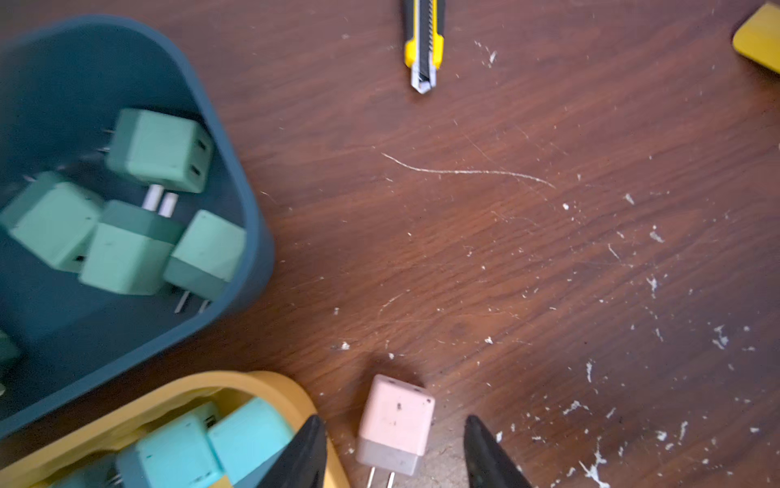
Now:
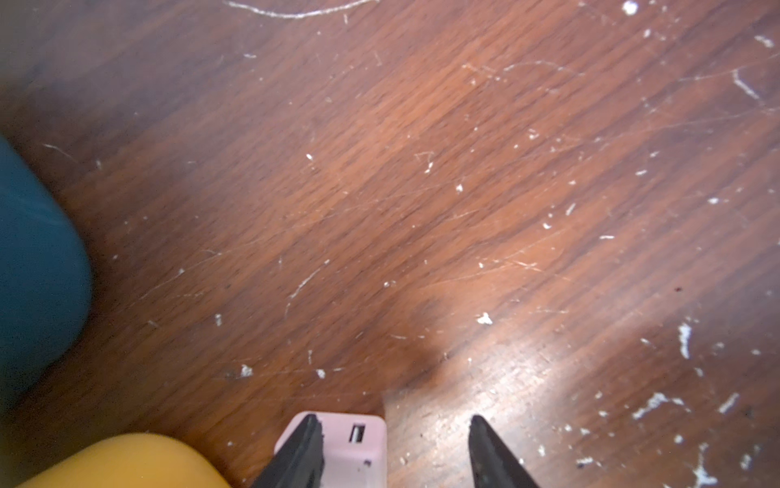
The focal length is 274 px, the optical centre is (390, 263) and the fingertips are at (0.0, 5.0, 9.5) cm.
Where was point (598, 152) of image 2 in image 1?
[550, 266]
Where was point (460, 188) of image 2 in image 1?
[484, 268]
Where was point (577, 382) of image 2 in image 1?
[535, 386]
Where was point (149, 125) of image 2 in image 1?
[326, 197]
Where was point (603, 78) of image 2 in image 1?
[553, 233]
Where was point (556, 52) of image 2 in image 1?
[533, 216]
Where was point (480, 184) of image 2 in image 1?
[493, 267]
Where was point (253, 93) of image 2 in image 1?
[387, 197]
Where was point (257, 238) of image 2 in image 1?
[371, 269]
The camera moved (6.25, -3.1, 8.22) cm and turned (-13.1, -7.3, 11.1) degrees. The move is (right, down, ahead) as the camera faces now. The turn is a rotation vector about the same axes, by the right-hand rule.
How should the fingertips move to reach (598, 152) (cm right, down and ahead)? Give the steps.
In image 1: (550, 266)
Lens distortion: small
Corrected for the turn = (550, 266) rotated by (13.1, 7.3, -11.1) degrees = (599, 161)
Shift in y = 161 - 152 = 9 px, too small to triangulate
Depth by eye ≈ 10.6 cm
Right of the camera ≈ 8.1 cm
Down from the camera ≈ -4.1 cm
Offset = (right, down, depth) - fingertips = (8.1, -4.1, 10.6) - (0.0, 5.0, 9.5) = (8.1, -9.1, 1.1) cm
Would closing now pinch that exact spot? no
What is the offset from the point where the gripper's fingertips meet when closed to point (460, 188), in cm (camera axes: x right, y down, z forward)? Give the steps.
In image 1: (484, 268)
Lens distortion: small
Corrected for the turn = (484, 268) rotated by (13.1, 7.3, -11.1) degrees = (521, 180)
Shift in x = 521 - 460 = 61 px
Pixels from centre = 521 - 390 = 131 px
Depth = (focal length * move right - pixels from centre * move ahead) / shift = (274 * 6.25 - 131 * 8.22) / 61 = (1712.5 - 1076.82) / 61 = 635.68 / 61 = 10.4 cm
Right of the camera ≈ 2.7 cm
Down from the camera ≈ -2.6 cm
Offset = (right, down, depth) - fingertips = (2.7, -2.6, 10.4) - (0.0, 5.0, 9.5) = (2.7, -7.6, 0.9) cm
Would closing now pinch that exact spot? no
